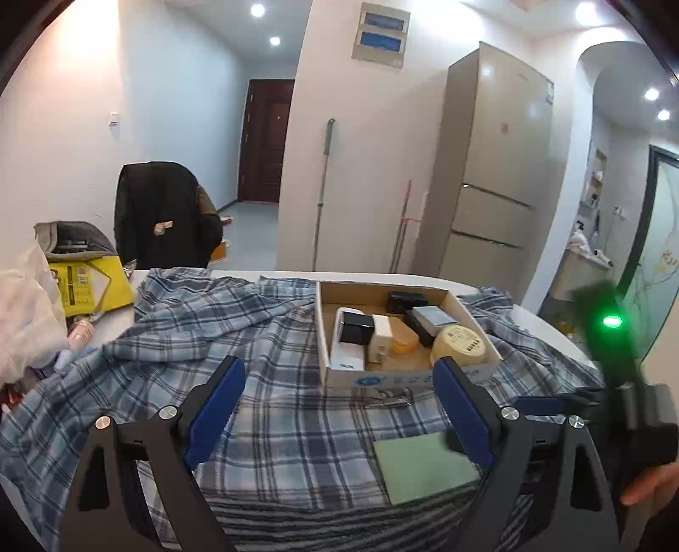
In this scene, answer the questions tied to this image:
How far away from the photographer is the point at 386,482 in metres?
0.176

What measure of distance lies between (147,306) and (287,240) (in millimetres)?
1432

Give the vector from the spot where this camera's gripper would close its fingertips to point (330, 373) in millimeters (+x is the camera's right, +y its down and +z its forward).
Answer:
(-9, 54, 125)

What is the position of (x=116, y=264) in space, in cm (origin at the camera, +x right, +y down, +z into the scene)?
(-45.0, -4.6, 38.4)

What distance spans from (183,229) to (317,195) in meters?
0.841

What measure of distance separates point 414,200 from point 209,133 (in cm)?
264.9

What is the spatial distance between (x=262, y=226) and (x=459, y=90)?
266.5 cm

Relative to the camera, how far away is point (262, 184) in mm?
3944

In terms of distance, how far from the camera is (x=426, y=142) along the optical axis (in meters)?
1.411

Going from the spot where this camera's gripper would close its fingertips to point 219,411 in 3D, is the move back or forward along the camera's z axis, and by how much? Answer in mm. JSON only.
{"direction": "back", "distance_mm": 52}

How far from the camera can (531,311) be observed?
1548 mm

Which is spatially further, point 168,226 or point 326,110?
point 326,110

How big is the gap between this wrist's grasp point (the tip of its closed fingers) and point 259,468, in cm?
15.0

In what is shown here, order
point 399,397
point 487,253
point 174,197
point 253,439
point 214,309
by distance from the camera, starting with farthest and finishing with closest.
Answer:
1. point 487,253
2. point 174,197
3. point 214,309
4. point 399,397
5. point 253,439

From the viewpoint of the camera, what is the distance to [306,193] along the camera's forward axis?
156.9 centimetres

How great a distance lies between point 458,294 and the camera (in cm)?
54.8

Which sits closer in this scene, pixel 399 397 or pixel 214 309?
pixel 399 397

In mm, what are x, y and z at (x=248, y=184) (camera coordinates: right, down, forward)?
(-1514, -1715, 3932)

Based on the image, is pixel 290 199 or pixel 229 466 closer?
pixel 229 466

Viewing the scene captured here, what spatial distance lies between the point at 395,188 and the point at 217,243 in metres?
1.130

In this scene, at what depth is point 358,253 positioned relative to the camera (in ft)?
5.773

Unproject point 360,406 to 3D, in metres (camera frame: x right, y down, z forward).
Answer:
(0.024, 0.131, 0.263)

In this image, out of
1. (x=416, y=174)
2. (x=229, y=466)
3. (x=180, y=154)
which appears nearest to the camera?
(x=229, y=466)

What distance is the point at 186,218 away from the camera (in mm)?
1162

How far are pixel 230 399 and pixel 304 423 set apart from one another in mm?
171

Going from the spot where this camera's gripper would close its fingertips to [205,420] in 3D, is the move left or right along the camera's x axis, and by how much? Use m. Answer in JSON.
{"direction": "left", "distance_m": 0.043}

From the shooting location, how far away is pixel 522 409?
0.181 m
